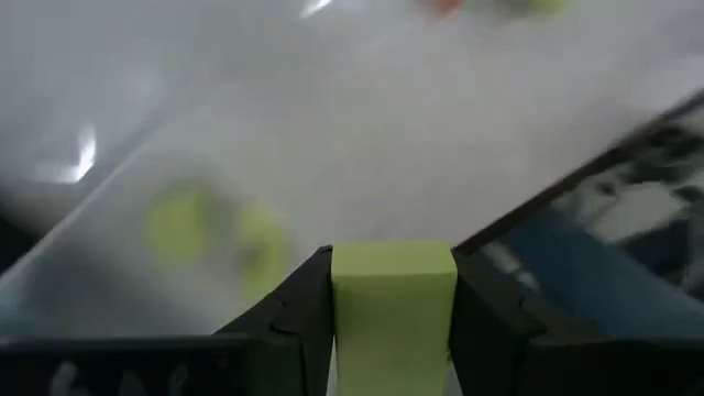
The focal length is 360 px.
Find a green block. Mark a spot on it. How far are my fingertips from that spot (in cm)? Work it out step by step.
Where the fingertips would meet: at (388, 263), depth ≈ 11.0 cm
Green block: at (394, 276), depth ≈ 8.0 cm
Ahead = object depth − fingertip depth = 8.0 − 11.0 = -3.0 cm
Right of the fingertips ≈ -0.1 cm
Down from the fingertips ≈ -0.2 cm
Distance = √(ahead² + right² + down²) = √((-3.0)² + (-0.1)² + (-0.2)²) = 3.0 cm
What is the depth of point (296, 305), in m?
0.069
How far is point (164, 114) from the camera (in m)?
0.209
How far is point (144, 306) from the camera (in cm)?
24.3
